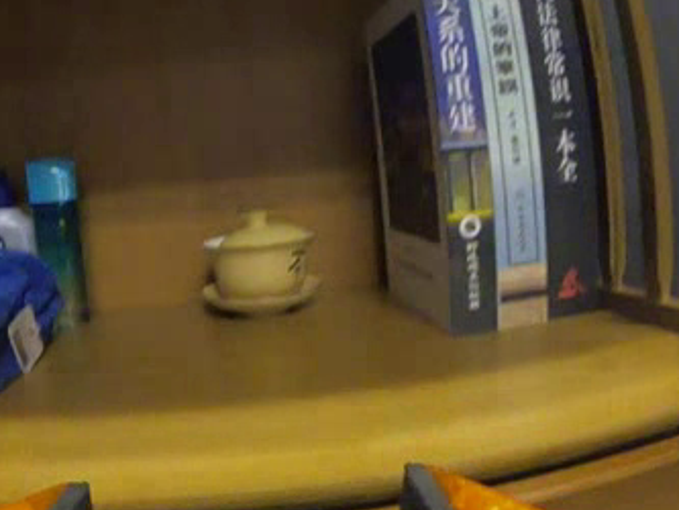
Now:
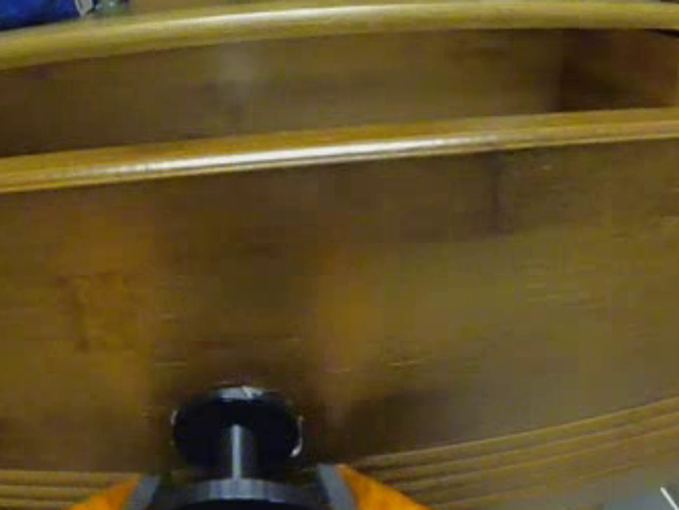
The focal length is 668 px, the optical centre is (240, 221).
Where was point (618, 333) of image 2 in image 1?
out of view
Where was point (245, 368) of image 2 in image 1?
moved
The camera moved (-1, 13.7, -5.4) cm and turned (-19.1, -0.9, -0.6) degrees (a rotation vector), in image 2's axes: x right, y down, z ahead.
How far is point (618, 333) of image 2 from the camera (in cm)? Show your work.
Match in image 1: out of view, so can't triangulate
Depth by eye: about 13.6 cm
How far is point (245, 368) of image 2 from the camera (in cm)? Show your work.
Match in image 1: it moved, so can't triangulate
Depth by eye: about 13.5 cm
